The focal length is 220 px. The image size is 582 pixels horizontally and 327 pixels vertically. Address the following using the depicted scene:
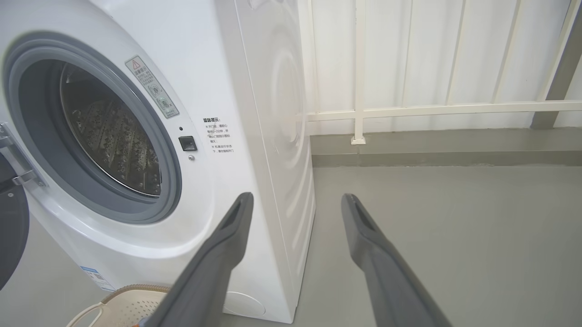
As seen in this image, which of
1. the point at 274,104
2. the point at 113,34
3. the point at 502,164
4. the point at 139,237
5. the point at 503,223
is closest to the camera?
the point at 113,34

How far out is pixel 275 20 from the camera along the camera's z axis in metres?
0.365

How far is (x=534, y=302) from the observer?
467 millimetres

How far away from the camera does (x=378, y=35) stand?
0.964 m

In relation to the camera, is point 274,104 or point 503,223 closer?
point 274,104

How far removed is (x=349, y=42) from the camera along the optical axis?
992mm

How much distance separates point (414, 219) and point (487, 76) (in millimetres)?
756

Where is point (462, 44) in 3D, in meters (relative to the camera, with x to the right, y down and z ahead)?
(0.713, -0.577, 0.904)

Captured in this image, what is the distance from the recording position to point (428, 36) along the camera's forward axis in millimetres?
922

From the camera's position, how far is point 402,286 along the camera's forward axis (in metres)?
0.063

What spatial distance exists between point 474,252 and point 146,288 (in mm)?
856

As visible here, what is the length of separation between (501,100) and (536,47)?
22.5 centimetres

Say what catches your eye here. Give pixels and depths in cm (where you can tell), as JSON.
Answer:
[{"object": "low grey kerb", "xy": [432, 158], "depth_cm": 101.6}, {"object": "white railing", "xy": [432, 109], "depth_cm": 104.2}, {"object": "darker grey column", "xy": [560, 72]}, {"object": "pale wall", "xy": [430, 52], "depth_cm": 94.9}]

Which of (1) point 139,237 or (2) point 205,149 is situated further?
(1) point 139,237

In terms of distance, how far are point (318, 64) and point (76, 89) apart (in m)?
0.940

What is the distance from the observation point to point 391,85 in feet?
3.460

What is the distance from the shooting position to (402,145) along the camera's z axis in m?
1.113

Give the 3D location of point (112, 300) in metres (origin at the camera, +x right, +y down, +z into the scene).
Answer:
(-0.417, 0.274, 0.501)
